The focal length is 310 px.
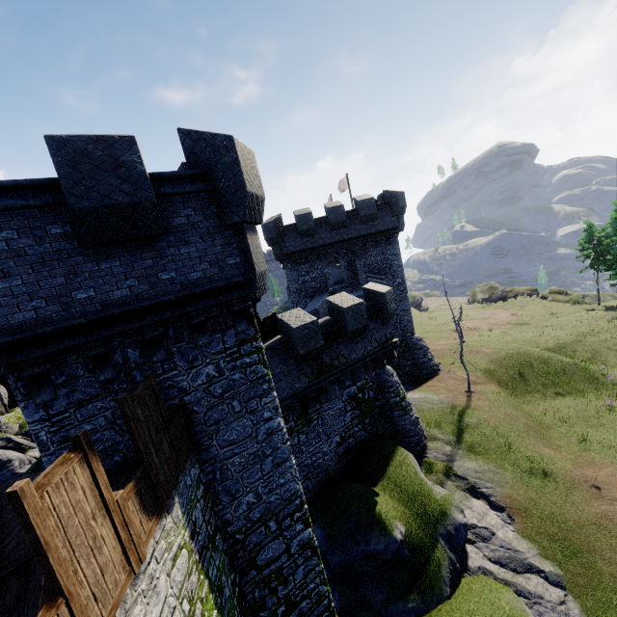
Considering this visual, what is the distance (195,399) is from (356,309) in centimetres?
981

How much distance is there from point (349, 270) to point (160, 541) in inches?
1209

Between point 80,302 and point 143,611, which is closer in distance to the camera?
point 143,611

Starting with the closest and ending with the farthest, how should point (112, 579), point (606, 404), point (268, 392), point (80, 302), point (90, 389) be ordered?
point (112, 579) < point (80, 302) < point (90, 389) < point (268, 392) < point (606, 404)

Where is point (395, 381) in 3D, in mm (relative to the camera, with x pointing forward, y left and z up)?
(18234, -5157, -4302)

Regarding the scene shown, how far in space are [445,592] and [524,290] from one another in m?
60.3

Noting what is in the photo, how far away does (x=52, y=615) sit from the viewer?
3068mm

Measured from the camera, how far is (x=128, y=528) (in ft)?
14.3

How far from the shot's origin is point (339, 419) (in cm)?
1662

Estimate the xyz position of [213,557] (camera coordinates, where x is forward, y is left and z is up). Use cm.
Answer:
(689, 212, -557)

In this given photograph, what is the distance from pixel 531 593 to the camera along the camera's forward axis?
11.3m

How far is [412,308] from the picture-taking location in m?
72.4

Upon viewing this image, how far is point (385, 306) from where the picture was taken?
17.1 meters

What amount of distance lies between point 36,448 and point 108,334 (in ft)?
78.9

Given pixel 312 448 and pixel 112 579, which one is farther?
pixel 312 448

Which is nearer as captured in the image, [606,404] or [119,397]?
[119,397]

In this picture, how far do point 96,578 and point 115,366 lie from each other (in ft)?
12.2

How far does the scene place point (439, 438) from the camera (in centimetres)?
1875

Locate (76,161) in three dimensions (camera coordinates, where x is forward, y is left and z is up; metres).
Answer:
(5.22, 3.92, 2.49)

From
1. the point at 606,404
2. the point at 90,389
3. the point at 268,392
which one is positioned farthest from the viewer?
the point at 606,404

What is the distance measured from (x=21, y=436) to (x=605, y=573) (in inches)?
1301

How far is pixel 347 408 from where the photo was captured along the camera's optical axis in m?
16.9

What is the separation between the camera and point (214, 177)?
6914 mm
